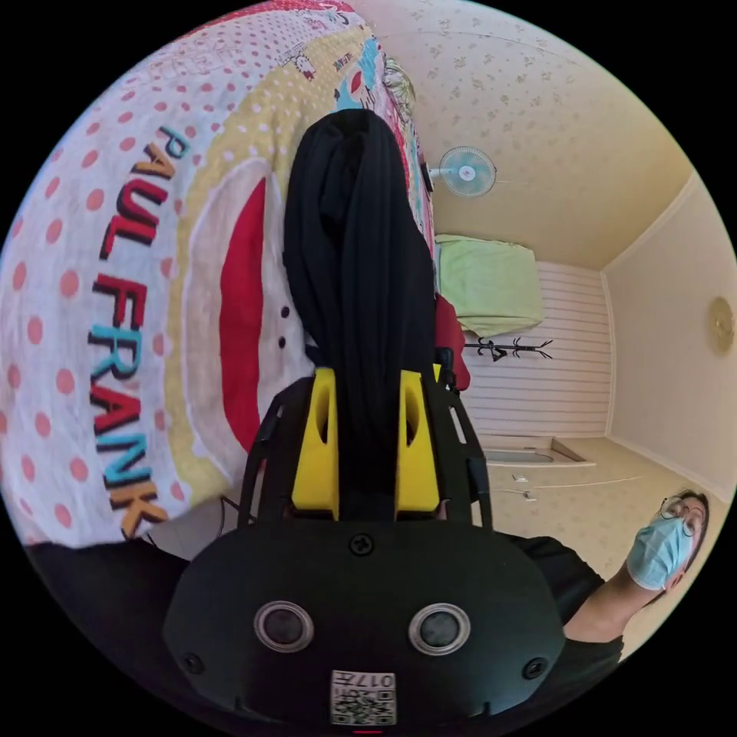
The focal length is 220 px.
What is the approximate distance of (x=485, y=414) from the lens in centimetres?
214.4

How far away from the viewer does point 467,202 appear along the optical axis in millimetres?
1308

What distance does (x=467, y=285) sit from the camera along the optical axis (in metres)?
1.79

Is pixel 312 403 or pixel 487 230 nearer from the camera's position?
pixel 312 403

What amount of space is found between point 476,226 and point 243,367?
2265 millimetres

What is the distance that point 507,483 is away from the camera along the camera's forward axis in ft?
3.99

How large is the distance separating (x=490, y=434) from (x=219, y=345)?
2546 mm

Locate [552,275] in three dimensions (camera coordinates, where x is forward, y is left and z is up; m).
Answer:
(1.726, -1.967, 1.119)

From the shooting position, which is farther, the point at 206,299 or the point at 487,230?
the point at 487,230

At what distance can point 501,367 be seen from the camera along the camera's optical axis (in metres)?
2.04

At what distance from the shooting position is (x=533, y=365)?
75.88 inches

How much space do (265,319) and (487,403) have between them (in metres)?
2.41

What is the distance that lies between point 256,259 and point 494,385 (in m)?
2.40

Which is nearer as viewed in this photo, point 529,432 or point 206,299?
point 206,299

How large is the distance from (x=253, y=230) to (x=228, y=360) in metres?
0.08

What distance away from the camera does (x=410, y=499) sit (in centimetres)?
6.2

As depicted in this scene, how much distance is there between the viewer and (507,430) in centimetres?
208.9

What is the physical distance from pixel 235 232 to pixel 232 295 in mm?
36

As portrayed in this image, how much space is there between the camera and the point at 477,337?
6.780ft

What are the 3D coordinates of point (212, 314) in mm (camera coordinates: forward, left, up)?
(83, 75, 30)

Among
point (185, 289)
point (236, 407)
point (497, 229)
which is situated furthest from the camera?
point (497, 229)

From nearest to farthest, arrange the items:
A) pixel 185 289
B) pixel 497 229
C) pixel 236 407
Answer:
pixel 185 289
pixel 236 407
pixel 497 229

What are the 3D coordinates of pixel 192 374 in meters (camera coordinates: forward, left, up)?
(0.076, 0.079, 0.002)
